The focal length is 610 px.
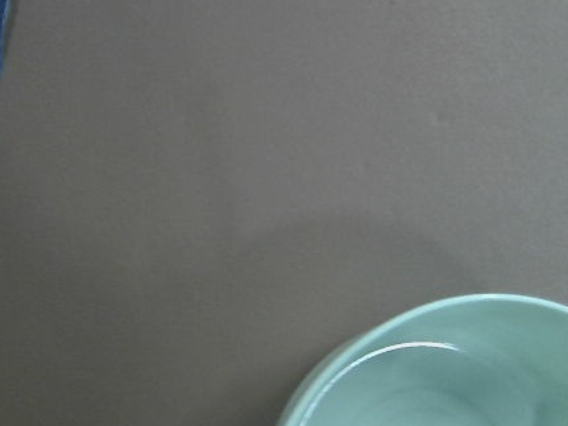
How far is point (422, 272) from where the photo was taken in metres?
0.198

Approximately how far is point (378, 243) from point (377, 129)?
36 millimetres

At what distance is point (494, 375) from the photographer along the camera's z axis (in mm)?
189

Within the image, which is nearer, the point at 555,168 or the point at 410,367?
the point at 410,367

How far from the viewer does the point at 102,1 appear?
0.184m

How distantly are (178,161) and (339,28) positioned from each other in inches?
2.68

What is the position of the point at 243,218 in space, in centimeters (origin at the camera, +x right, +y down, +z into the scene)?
(-1.3, 0.2, 18.8)

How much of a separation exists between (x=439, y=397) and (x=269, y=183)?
83 millimetres

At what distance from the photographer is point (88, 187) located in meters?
0.179

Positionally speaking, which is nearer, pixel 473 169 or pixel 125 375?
pixel 125 375

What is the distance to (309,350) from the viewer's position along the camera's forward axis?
18.9cm

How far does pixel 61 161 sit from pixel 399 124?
0.349ft

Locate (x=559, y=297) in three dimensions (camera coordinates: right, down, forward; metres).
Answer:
(0.090, 0.028, 0.206)

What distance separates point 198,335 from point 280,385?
0.095ft

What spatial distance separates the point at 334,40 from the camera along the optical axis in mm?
198

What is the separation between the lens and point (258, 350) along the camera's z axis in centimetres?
18.6

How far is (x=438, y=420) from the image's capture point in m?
0.190

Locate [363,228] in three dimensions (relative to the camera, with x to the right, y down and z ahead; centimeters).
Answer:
(2.5, 0.5, 19.5)

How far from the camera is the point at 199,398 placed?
0.181 meters

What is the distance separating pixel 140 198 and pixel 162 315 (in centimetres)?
3.6

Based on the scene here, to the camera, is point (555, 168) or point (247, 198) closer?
point (247, 198)
